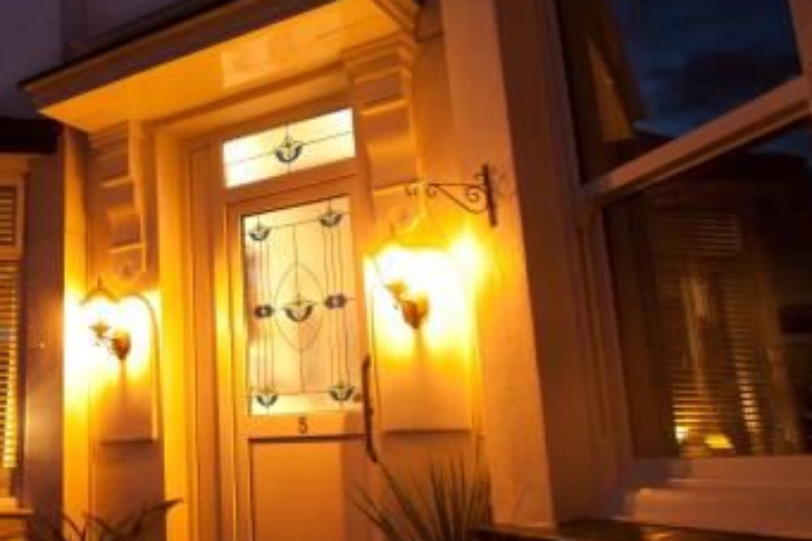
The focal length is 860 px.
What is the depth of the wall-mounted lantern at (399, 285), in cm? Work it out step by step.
Opposite edges: (388, 243), (417, 331)
True span ≈ 37.8 cm
Apparent span = √((417 - 388)² + (331 - 243)²) = 93 px
Depth = focal length · true span / apparent span = 860 · 37.8 / 93 = 349.5 cm
